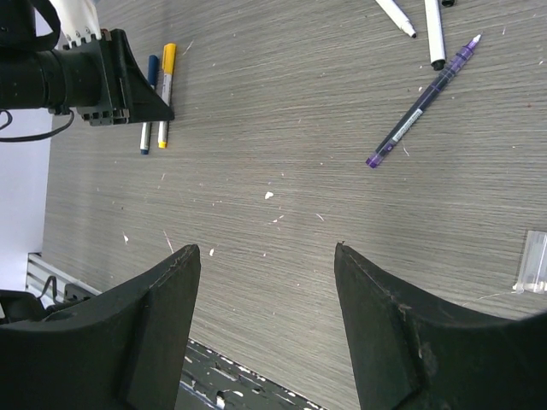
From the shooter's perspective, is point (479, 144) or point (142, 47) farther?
point (142, 47)

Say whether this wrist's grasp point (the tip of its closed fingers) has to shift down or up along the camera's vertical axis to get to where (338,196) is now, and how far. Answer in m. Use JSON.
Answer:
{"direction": "up", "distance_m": 0.029}

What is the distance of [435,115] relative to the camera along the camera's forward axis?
0.260 metres

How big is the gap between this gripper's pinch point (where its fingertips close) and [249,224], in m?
0.220

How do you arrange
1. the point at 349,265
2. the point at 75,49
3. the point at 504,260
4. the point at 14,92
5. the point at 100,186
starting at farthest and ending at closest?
1. the point at 100,186
2. the point at 75,49
3. the point at 14,92
4. the point at 504,260
5. the point at 349,265

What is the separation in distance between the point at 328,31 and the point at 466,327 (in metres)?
0.329

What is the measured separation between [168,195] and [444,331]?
435 millimetres

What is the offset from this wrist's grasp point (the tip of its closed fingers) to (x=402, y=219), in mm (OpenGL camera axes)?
(111, 9, -124)

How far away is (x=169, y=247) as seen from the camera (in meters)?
0.452

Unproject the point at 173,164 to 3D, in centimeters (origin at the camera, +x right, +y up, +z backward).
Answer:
(-12.8, 6.0, -45.1)

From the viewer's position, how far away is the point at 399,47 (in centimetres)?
27.8

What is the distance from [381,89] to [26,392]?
0.301 metres

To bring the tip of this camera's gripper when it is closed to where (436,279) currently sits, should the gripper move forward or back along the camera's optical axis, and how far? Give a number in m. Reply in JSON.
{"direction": "forward", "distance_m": 0.108}

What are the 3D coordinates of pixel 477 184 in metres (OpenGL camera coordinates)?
(0.152, 0.017, -0.242)

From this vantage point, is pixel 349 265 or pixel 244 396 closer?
pixel 349 265

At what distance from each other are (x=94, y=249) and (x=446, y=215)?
545 millimetres

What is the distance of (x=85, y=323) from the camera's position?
64 millimetres

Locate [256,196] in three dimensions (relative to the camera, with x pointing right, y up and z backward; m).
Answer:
(-0.013, 0.013, -0.365)

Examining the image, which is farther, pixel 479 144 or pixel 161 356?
pixel 479 144

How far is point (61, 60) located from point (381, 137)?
0.309 metres

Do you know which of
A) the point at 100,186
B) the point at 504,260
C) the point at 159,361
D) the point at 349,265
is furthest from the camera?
the point at 100,186

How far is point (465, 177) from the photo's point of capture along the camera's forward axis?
0.810 feet

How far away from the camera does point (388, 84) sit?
0.283 metres

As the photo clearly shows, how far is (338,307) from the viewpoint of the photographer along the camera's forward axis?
0.305 meters

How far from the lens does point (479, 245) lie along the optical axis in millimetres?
240

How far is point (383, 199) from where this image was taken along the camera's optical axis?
11.14 inches

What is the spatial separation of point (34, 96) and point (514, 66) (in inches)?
15.55
